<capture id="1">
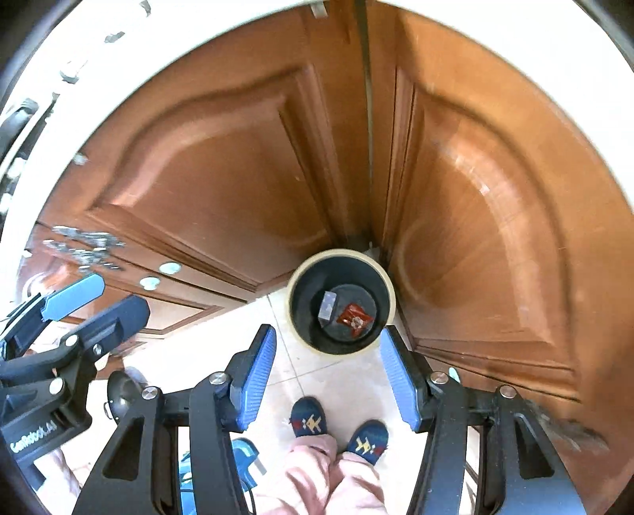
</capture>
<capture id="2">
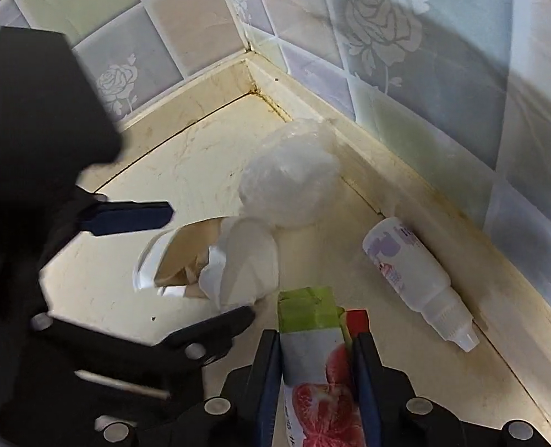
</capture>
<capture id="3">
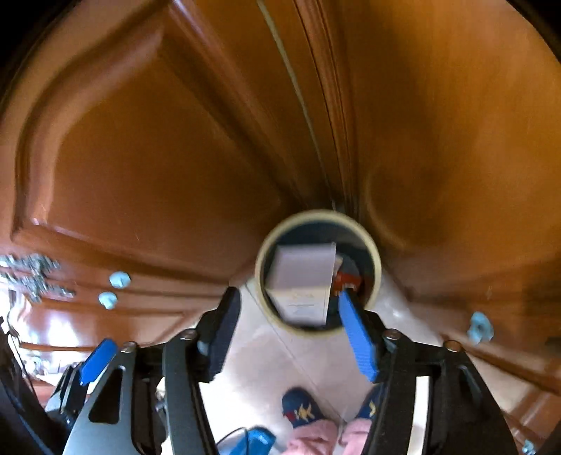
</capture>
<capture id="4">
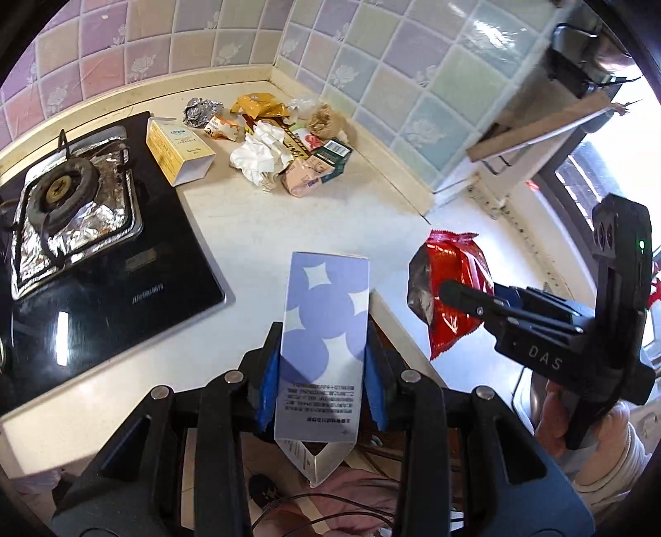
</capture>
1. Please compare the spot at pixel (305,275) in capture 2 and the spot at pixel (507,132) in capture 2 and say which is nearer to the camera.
the spot at pixel (507,132) in capture 2
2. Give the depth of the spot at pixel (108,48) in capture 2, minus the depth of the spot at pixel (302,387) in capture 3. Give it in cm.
-25 cm
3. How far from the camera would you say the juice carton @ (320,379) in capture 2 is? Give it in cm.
10 cm
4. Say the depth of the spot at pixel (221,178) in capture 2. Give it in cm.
22 cm
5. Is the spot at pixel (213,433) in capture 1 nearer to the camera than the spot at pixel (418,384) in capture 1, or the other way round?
the spot at pixel (213,433) in capture 1
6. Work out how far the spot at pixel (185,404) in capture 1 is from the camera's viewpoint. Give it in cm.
6 cm
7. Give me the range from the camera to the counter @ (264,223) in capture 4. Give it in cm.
31 cm
